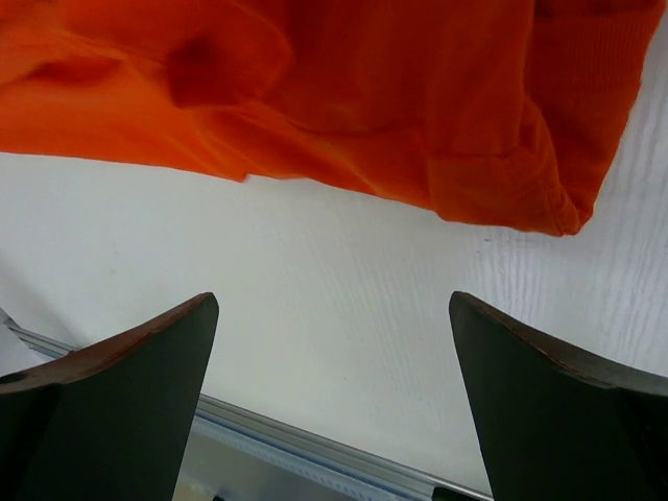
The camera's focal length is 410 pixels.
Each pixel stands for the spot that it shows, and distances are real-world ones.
> how far apart the spot at (288, 85) and the spot at (80, 235)
Answer in a sentence.
From the spot at (288, 85) to the spot at (80, 235) it is 0.320m.
> What's the distance to the spot at (109, 96) from the camera position? Answer in a sentence.
The estimated depth of the spot at (109, 96) from the camera is 0.198m.
> Is it the spot at (352, 455) or the spot at (415, 54) that's farther from the camera? Answer in a sentence.
Of the spot at (352, 455) and the spot at (415, 54), the one with the larger depth is the spot at (352, 455).
> Check if the spot at (288, 85) is closer to camera than the spot at (80, 235). Yes or no?
Yes.
